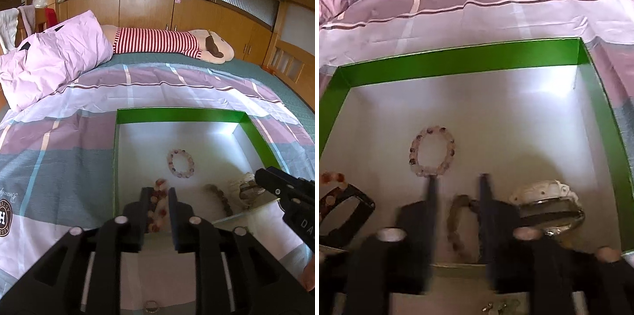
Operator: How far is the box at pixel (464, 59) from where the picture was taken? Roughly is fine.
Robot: Looks like 264 mm.
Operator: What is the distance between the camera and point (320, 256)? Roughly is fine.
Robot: The depth is 69 mm.
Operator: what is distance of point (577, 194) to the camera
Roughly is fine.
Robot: Its depth is about 230 mm.
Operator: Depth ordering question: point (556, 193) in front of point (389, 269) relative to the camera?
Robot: Nope
